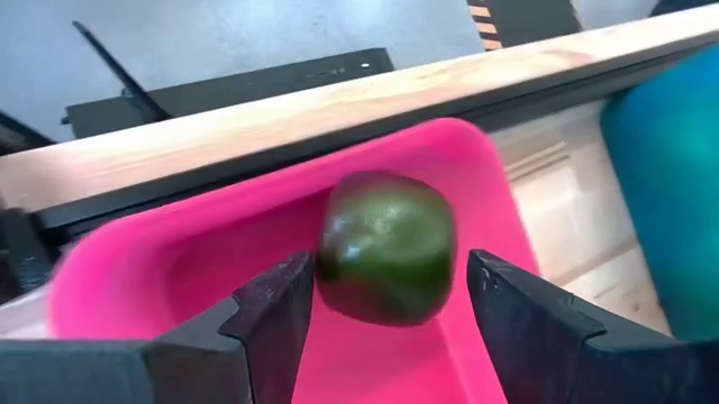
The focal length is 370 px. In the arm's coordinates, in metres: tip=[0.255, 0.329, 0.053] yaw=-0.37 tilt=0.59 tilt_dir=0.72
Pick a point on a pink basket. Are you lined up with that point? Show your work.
Pink basket: pixel (163, 262)
Where the gripper would land: (395, 268)
Offset right in the picture ≈ -0.074 m
Offset up in the picture ≈ 0.002 m
Picture right, in the arm's axes = (cos(yaw), sin(yaw)) = (cos(-0.37), sin(-0.37)) = (0.932, -0.362)
Picture up, in the arm's axes = (-sin(yaw), cos(yaw)) = (0.362, 0.932)
Move = offset right × picture right + offset up × picture up = -0.074 × (0.932, -0.362) + 0.002 × (0.362, 0.932) = (-0.068, 0.029) m
New position = tip + move = (0.255, 0.329) + (-0.068, 0.029) = (0.187, 0.358) m
Length of the move = √((-0.068)² + 0.029²) = 0.074 m
Lined up (within 0.02 m)? 0.074 ≥ 0.02, so no
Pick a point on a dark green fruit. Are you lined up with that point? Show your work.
Dark green fruit: pixel (385, 264)
Where the gripper would land: (395, 268)
Offset right in the picture ≈ -0.006 m
Offset up in the picture ≈ 0.001 m
Picture right, in the arm's axes = (cos(yaw), sin(yaw)) = (cos(-0.37), sin(-0.37)) = (0.932, -0.362)
Picture up, in the arm's axes = (-sin(yaw), cos(yaw)) = (0.362, 0.932)
Move = offset right × picture right + offset up × picture up = -0.006 × (0.932, -0.362) + 0.001 × (0.362, 0.932) = (-0.005, 0.003) m
New position = tip + move = (0.255, 0.329) + (-0.005, 0.003) = (0.250, 0.332) m
Length of the move = √((-0.005)² + 0.003²) = 0.006 m
Lined up (within 0.02 m)? 0.006 < 0.02, so yes
